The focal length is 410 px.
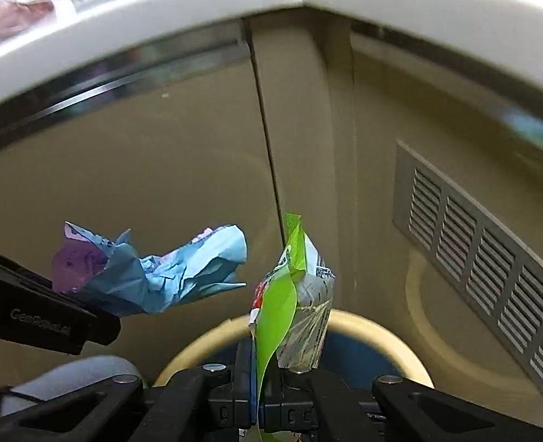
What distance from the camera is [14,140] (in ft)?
0.95

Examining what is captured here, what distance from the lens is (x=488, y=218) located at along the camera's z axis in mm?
237

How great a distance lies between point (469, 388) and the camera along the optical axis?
31.2 centimetres

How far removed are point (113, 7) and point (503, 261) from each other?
0.33 m

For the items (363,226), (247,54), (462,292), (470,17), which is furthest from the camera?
(363,226)

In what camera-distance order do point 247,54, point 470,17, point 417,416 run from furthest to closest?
point 247,54
point 470,17
point 417,416

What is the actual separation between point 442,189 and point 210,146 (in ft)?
0.68

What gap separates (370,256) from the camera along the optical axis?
17.10 inches

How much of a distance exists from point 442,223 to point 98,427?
0.28 m

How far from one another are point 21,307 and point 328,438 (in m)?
0.13

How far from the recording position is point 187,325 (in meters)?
0.49

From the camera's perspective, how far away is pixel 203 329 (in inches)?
19.68

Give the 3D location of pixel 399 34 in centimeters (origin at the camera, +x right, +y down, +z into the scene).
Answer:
(8.8, -12.8, 25.1)

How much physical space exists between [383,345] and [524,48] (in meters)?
0.33

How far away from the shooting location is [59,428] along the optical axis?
0.07 meters

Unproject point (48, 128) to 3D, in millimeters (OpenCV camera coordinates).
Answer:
(-183, -80, 299)

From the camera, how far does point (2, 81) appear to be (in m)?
0.25

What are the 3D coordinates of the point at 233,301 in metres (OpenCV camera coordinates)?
(-0.047, 0.098, 0.497)

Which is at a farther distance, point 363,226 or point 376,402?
point 363,226

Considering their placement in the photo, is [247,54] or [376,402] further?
[247,54]

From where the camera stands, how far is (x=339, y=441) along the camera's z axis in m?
0.06

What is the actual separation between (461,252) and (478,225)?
0.04 m

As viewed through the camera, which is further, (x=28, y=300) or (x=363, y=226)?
(x=363, y=226)
